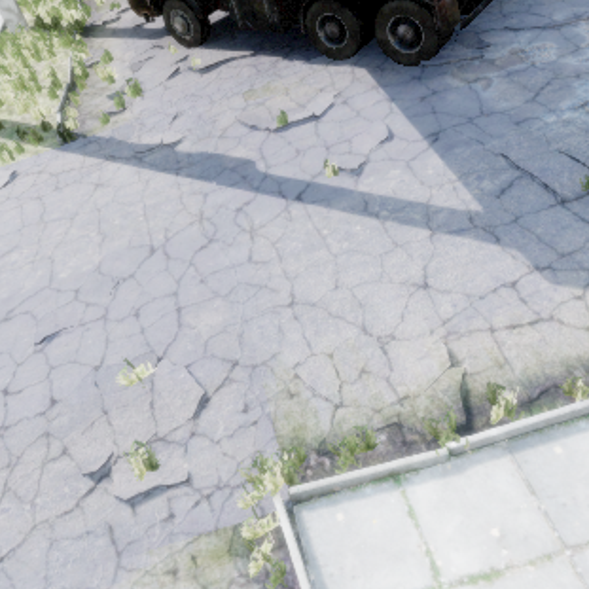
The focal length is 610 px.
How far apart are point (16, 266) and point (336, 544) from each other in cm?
684

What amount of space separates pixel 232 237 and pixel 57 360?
9.63ft

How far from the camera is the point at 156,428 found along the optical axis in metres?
6.74

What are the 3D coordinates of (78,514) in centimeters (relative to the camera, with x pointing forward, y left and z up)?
(623, 222, -222)

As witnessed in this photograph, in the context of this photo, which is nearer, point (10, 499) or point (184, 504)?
point (184, 504)

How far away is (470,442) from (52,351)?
532cm

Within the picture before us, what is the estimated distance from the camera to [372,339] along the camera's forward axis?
22.4ft

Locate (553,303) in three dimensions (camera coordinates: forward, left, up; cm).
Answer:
(676, -273, -6)

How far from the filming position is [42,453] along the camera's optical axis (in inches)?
269

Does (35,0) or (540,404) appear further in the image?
(35,0)

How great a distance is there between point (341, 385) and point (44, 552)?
341 cm

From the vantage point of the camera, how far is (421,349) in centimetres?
666

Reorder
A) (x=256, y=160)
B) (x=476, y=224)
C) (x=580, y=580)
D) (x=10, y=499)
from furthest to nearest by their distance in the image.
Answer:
1. (x=256, y=160)
2. (x=476, y=224)
3. (x=10, y=499)
4. (x=580, y=580)

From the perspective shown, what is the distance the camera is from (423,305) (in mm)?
7125

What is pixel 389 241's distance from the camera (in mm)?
7979

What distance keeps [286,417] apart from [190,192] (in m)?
4.77

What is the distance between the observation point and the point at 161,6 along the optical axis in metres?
14.0

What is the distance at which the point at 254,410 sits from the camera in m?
6.64

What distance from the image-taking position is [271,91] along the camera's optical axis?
11594 millimetres

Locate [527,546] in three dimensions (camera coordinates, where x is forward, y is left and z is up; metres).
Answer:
(5.22, -1.82, -1.97)

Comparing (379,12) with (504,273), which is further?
(379,12)

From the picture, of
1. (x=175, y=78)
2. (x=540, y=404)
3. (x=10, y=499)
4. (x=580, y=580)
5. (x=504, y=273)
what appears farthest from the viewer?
(x=175, y=78)

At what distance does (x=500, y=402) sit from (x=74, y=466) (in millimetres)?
4438
